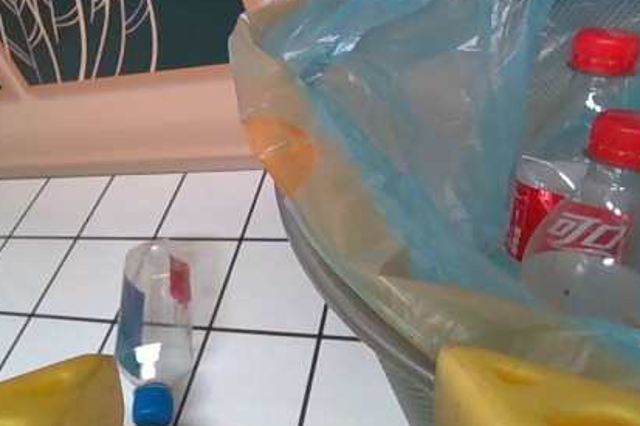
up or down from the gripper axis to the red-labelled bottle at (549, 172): Down
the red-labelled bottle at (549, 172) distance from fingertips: 10.4 inches
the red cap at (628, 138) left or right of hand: Right
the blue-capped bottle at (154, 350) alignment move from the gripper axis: 3.4 inches left; 10.9 inches down
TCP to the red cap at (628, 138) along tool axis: 6.2 inches
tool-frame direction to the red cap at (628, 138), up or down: Down
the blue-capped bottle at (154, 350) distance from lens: 18.8 inches
